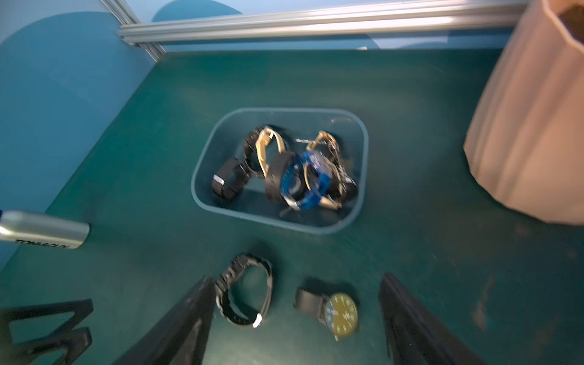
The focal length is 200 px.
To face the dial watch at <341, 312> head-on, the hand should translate 5.7 cm right and 14.8 cm down.
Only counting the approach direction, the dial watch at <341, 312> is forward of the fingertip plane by 8.2 cm.
